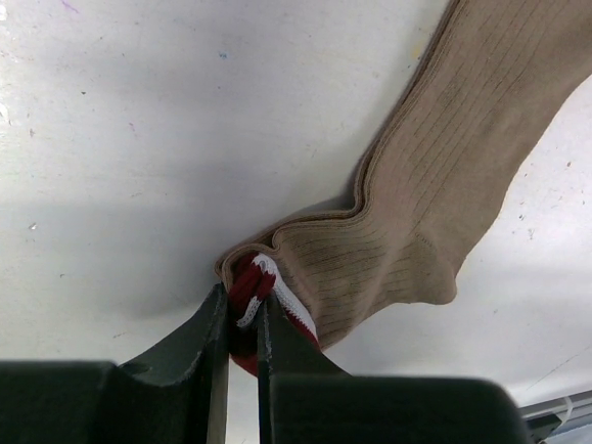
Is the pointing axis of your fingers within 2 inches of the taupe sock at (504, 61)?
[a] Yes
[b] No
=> b
